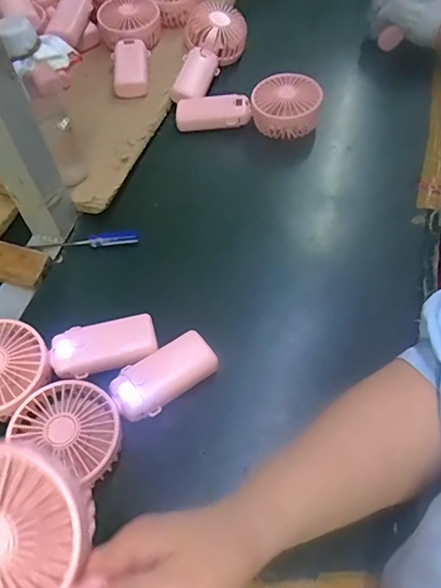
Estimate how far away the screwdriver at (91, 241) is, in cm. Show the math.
Edges: (30, 248), (139, 236)
True size parallel to the image plane ≈ 12.0 cm
Size in the image = sqrt((139 - 30)^2 + (248 - 236)^2) = 110 px
Focal length ≈ 470 px
Depth = focal length * true size / size in the image = 470 * 12.0 / 110 = 51.3 cm
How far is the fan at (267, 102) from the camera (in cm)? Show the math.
Edges: (176, 105), (321, 105)
True size parallel to the image plane ≈ 18.4 cm
Size in the image = 321 - 176 = 145 px
Depth = focal length * true size / size in the image = 470 * 18.4 / 145 = 59.6 cm
